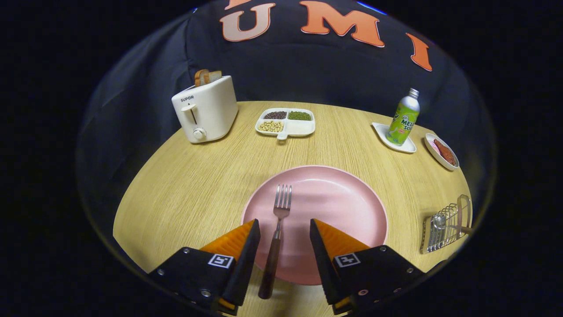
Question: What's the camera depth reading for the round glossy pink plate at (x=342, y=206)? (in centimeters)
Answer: 20.0 centimeters.

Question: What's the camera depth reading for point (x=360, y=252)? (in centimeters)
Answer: 6.5 centimeters.

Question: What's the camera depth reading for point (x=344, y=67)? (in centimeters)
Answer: 41.9 centimeters.

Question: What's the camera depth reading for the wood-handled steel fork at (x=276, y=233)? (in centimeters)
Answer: 15.5 centimeters.

